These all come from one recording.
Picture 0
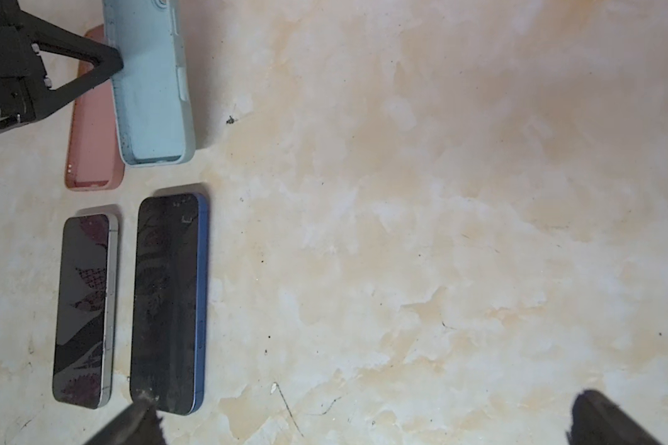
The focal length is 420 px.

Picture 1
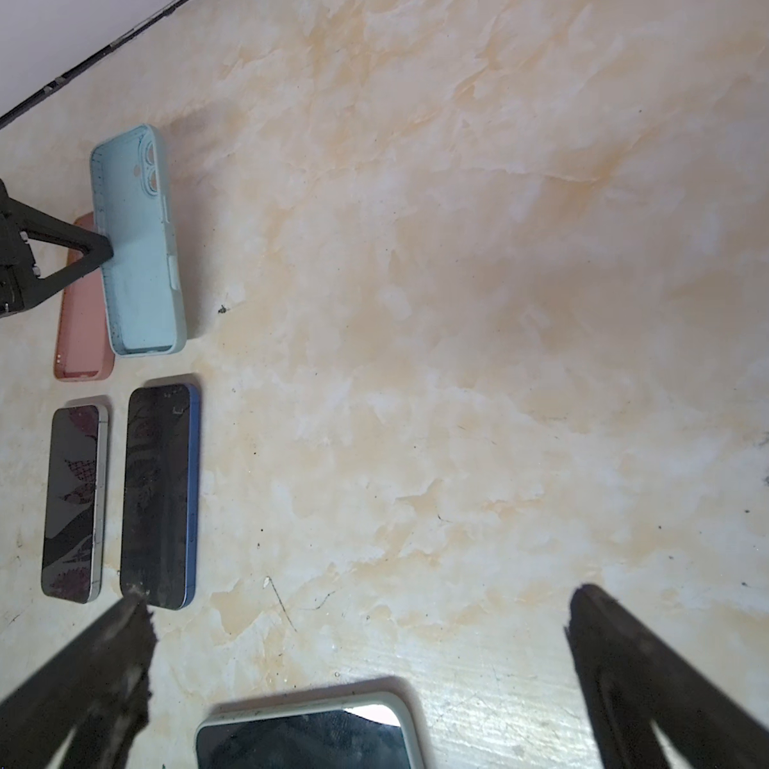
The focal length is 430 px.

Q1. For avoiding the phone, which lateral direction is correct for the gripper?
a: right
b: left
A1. a

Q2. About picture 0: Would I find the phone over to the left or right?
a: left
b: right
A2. a

